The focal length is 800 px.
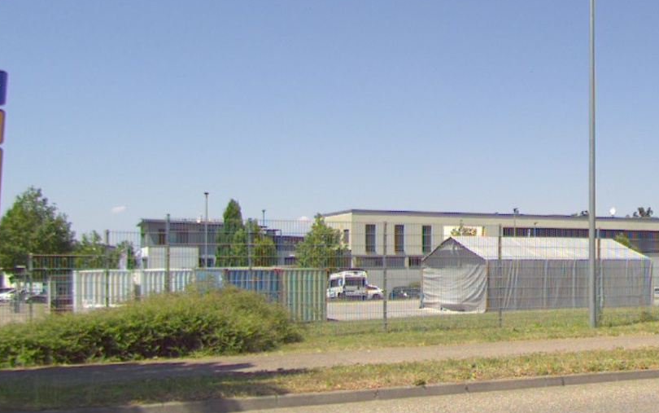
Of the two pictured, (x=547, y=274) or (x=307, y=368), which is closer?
(x=307, y=368)

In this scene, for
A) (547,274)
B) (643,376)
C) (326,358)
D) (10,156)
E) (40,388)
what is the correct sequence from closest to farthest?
(40,388) < (10,156) < (643,376) < (326,358) < (547,274)

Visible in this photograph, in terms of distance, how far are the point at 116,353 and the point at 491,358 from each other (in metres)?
5.43

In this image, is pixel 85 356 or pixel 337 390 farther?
pixel 85 356

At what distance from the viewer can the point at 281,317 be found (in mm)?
13850

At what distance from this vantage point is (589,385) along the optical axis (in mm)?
8150

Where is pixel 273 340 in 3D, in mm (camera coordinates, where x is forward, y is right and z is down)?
(12989, -836, 2045)

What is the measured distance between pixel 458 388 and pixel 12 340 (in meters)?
6.22

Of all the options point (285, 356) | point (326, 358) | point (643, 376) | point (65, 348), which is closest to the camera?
point (643, 376)

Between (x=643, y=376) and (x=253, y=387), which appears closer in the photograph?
(x=253, y=387)

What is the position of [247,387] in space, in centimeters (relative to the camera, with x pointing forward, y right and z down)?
(769, -73, 162)

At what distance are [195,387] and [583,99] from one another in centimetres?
1091

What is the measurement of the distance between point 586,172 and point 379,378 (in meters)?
9.35

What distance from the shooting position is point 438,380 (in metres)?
8.23

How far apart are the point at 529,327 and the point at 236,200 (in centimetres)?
6471

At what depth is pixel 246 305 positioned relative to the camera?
513 inches

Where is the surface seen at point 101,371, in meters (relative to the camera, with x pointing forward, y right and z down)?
(9.05, -2.36, 1.69)

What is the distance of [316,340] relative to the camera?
41.6ft

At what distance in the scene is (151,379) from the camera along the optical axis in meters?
8.12

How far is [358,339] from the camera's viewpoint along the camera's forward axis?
12.8 m

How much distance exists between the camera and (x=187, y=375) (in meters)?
8.30

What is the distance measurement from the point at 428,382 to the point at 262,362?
2.58m

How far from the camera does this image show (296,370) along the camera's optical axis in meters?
8.53
